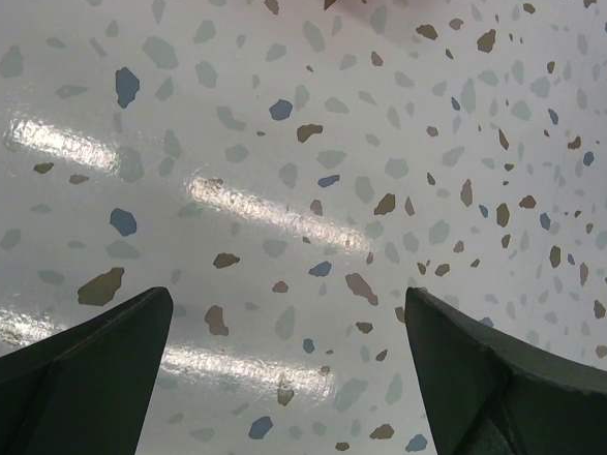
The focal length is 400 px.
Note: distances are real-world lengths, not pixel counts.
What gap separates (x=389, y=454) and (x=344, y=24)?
296 millimetres

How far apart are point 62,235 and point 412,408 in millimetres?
250

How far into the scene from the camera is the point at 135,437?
4.60 inches

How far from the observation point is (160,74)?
226 mm

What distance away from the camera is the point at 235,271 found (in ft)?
0.786

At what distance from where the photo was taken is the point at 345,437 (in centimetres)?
26.5

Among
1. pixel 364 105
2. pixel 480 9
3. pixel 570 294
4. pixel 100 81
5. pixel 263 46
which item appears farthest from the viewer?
pixel 570 294

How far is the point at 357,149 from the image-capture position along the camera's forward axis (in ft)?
0.889

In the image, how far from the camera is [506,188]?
321 mm

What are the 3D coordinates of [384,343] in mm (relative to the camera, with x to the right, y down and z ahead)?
(56, 80, 277)

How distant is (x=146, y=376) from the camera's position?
4.88 inches

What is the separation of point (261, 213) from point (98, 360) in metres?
0.157

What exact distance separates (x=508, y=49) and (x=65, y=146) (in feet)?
1.078

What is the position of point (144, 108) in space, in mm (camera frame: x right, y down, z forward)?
(-88, -66, 222)

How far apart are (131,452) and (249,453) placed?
0.481 ft

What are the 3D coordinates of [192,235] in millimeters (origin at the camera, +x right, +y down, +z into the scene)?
(-63, 4, 231)

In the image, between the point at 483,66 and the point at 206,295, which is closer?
the point at 206,295

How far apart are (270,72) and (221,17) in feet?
0.137

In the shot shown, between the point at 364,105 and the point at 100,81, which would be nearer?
the point at 100,81

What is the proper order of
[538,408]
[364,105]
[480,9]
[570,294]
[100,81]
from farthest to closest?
[570,294], [480,9], [364,105], [100,81], [538,408]

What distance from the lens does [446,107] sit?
0.983 feet

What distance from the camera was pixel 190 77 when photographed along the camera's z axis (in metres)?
0.232
